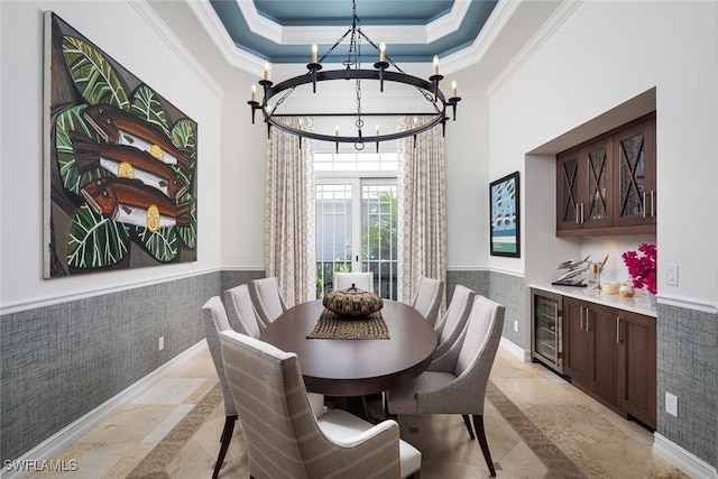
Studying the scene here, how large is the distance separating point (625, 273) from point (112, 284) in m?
4.05

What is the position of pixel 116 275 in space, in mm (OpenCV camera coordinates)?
(-1757, 260, 2652)

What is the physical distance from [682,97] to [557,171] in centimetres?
178

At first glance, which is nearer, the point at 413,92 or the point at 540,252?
the point at 540,252

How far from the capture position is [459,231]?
4684 millimetres

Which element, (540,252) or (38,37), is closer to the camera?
(38,37)

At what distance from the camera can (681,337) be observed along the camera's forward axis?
199 centimetres

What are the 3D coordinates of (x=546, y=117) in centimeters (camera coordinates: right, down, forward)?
(170, -110, 331)

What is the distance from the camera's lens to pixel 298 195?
4.61m

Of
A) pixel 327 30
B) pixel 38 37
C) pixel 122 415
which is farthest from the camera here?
pixel 327 30

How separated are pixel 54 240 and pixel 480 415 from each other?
8.25ft

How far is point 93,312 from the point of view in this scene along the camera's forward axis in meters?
2.40

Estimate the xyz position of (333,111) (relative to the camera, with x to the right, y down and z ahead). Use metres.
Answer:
(-0.32, -1.63, 4.66)

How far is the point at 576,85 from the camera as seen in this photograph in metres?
2.89

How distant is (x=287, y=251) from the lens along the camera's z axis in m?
4.59

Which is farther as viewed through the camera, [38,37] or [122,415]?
[122,415]

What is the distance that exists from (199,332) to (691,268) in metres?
4.22

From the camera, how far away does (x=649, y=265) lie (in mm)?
2580

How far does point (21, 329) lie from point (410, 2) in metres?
3.77

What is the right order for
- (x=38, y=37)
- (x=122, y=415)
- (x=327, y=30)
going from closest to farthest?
(x=38, y=37) < (x=122, y=415) < (x=327, y=30)

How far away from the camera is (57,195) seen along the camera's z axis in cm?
210

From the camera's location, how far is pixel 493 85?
441 centimetres

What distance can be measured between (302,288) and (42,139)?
9.96ft
